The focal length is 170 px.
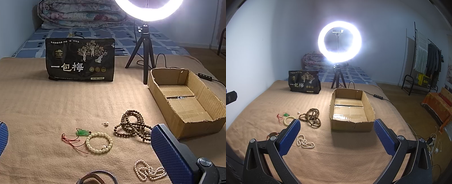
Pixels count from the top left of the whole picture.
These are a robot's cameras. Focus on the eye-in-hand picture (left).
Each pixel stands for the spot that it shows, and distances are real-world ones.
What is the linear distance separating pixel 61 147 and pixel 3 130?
0.937ft

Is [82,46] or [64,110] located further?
[82,46]

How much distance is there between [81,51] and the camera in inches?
21.83

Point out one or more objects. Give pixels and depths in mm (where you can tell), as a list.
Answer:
- tan blanket (34,110): 440 mm
- small black tripod (146,59): 609 mm
- blue bangle (112,183)
- green charm (83,132): 401 mm
- tiny white earring (106,123): 429 mm
- black snack bag (79,59): 565 mm

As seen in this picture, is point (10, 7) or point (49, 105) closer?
point (49, 105)

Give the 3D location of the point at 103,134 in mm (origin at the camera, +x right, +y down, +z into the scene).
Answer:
(-20, 99, 399)

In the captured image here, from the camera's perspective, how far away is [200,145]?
0.386 metres

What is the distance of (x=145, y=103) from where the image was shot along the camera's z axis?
517mm

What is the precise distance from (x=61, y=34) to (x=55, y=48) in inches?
24.39

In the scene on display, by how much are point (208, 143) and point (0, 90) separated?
65.2cm

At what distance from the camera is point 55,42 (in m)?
0.533

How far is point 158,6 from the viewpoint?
52.3 cm

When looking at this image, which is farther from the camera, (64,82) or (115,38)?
(115,38)

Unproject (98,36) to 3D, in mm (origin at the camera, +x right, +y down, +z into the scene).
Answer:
(-86, -354, 1073)

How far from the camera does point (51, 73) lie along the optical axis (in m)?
0.569

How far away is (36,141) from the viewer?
0.359 meters

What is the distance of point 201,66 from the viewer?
30.99 inches

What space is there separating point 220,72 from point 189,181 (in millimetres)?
1856
